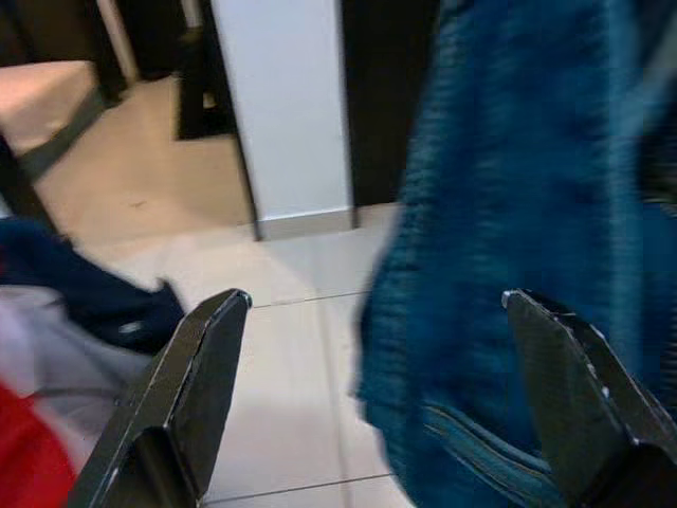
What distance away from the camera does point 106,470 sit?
6.1cm

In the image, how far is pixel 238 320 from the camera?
0.104 meters

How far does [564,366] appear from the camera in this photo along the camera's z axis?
83mm

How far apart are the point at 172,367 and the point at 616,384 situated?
7.7cm

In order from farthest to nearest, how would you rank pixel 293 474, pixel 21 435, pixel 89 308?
1. pixel 293 474
2. pixel 89 308
3. pixel 21 435

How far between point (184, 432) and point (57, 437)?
0.225m

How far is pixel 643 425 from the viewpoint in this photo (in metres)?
0.067

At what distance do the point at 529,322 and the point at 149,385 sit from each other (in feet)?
0.269

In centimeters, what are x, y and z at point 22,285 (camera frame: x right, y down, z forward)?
(-24.4, 2.7, 33.2)

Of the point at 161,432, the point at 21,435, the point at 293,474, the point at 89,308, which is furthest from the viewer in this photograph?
the point at 293,474

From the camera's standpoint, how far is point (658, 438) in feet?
0.213

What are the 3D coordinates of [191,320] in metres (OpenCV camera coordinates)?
(-0.030, 0.014, 0.089)

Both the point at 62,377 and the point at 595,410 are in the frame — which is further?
the point at 62,377

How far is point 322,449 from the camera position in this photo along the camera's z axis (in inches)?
35.26

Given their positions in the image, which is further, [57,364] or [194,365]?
[57,364]

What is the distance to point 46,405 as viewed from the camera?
0.286 meters

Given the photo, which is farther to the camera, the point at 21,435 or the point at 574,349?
the point at 21,435

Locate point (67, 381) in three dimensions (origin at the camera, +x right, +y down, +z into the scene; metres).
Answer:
(-0.189, 0.091, 0.298)

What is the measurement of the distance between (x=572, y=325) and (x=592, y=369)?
0.043 ft

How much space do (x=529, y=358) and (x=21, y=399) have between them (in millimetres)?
265

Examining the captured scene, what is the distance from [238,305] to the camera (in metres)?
0.104

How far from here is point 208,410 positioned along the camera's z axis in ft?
0.267

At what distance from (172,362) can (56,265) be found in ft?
1.134
